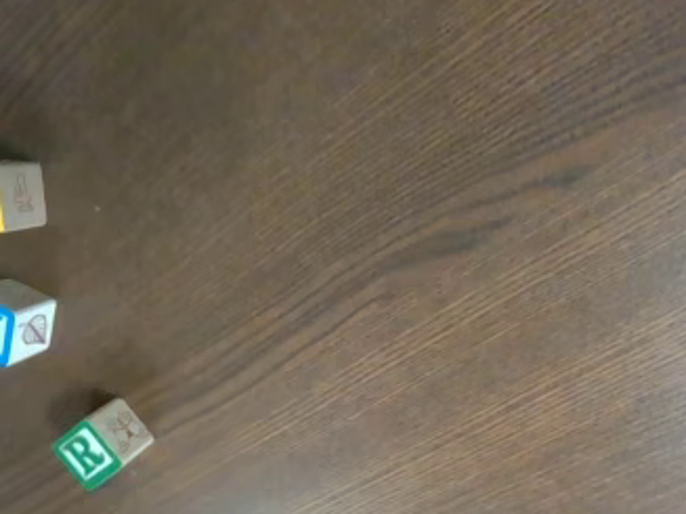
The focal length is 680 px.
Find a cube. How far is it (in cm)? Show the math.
Location: (103, 443)
Opposite edges: (69, 470), (137, 418)
Size in the image = sqrt((137 - 69)**2 + (470 - 418)**2) = 86 px
Actual size ~ 4.2 cm
Distance from the camera = focal length * actual size / size in the image = 680 * 4.2 / 86 = 33.2 cm
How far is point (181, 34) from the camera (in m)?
0.29
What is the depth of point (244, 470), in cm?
35.8
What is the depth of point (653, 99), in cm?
26.2
